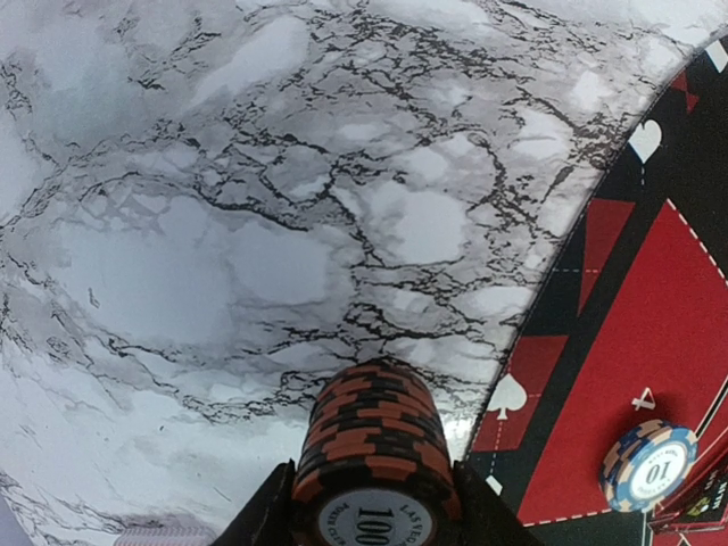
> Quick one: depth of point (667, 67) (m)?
0.091 m
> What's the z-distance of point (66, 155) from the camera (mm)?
107 mm
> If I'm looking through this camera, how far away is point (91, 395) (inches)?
5.0 in
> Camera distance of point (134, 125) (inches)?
4.1 in
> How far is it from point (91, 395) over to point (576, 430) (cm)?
19.1 cm
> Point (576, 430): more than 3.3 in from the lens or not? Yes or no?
yes
